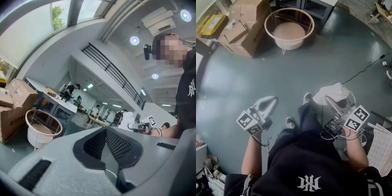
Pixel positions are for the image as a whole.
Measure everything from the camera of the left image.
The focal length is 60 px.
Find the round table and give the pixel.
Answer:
(29, 114)

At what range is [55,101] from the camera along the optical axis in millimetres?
1056

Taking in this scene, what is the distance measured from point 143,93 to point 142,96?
0.539 metres

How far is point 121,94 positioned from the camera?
3.261 m

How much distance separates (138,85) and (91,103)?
223.75 inches

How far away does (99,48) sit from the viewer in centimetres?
291.1

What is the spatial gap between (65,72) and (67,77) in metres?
1.609

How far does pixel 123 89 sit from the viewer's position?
3.253m

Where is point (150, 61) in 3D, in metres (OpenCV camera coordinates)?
(3.879, -2.810, 2.883)

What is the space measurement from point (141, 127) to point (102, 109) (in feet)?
22.600

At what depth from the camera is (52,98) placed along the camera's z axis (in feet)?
3.370

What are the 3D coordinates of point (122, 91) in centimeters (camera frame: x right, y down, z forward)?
(147.2, -42.8, 323.7)

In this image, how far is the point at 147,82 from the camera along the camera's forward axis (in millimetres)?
4301

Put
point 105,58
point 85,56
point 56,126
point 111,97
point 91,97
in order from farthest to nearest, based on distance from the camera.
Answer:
point 91,97 → point 111,97 → point 105,58 → point 85,56 → point 56,126

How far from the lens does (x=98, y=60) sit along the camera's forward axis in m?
2.841

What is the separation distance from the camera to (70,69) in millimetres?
3674

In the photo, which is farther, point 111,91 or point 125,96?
point 111,91

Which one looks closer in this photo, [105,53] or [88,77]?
[105,53]
